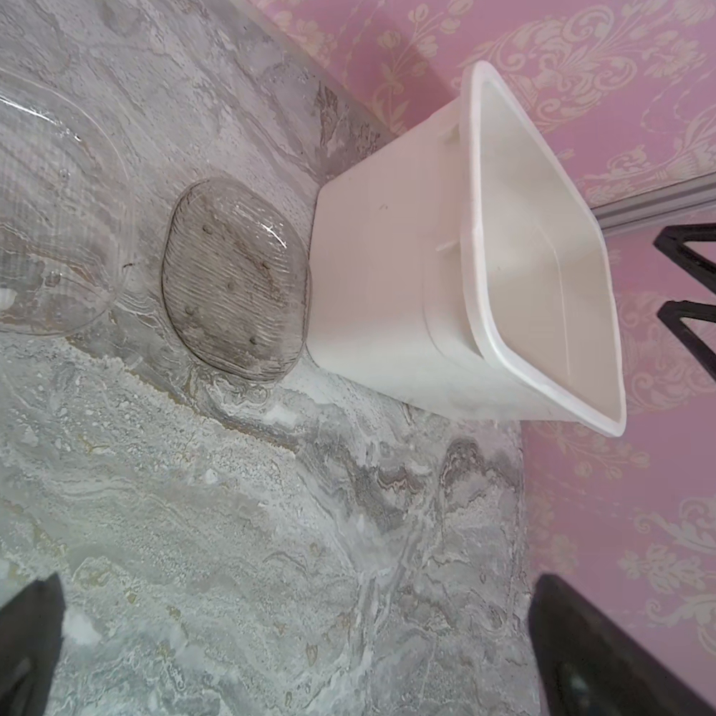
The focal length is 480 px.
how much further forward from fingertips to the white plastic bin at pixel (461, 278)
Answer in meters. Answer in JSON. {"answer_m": 0.233}
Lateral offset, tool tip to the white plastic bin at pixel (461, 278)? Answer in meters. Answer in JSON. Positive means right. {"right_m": 0.112}
